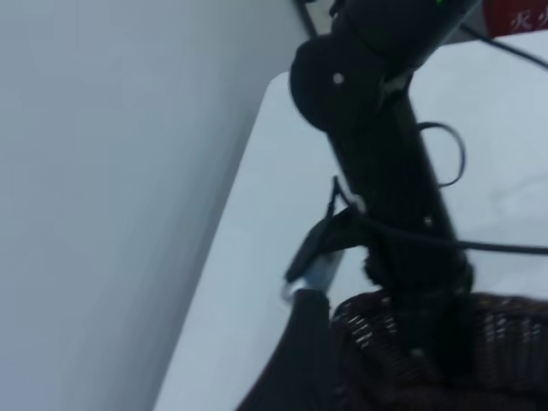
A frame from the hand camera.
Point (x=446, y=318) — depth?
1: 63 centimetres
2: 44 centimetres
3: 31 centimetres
2

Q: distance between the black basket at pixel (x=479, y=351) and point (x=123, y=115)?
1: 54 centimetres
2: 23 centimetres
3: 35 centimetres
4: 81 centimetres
1

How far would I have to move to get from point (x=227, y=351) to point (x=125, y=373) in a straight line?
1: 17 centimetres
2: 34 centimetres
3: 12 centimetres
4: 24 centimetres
1

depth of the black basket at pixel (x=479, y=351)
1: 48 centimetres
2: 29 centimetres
1

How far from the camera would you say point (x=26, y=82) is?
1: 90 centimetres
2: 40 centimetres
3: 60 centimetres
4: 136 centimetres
3

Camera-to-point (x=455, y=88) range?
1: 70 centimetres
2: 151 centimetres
1

